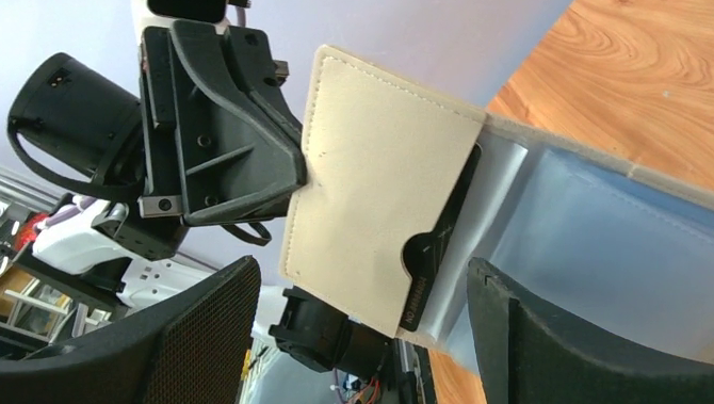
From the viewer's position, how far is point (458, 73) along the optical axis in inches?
27.59

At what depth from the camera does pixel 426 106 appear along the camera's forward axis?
0.467 ft

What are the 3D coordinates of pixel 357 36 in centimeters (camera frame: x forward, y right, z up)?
(68.4, 0.2, 24.5)

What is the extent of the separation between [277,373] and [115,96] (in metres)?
0.75

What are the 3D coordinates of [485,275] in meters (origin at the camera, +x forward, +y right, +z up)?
(0.122, 0.035, -0.020)

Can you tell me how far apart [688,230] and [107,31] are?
75.5cm

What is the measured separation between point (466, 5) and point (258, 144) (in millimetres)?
566

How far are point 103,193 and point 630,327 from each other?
0.30 m

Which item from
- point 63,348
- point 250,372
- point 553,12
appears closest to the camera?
point 63,348

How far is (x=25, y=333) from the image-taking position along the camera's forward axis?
4.33 metres

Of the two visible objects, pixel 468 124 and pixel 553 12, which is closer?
pixel 468 124

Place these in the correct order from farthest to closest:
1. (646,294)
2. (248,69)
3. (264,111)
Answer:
(248,69), (264,111), (646,294)

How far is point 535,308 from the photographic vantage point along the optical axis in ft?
0.31

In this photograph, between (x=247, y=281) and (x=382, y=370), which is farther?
(x=382, y=370)

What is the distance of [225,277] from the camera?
0.12 meters

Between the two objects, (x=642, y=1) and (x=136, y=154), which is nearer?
(x=136, y=154)

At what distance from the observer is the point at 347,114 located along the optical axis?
152 mm

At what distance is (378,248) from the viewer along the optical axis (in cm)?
16.5

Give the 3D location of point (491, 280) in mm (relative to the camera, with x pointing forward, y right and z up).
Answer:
(116, 35, -20)

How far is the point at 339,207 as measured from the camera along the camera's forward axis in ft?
0.54

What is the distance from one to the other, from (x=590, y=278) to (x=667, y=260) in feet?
0.07

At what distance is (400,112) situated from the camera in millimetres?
145

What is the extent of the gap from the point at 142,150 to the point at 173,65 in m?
0.10
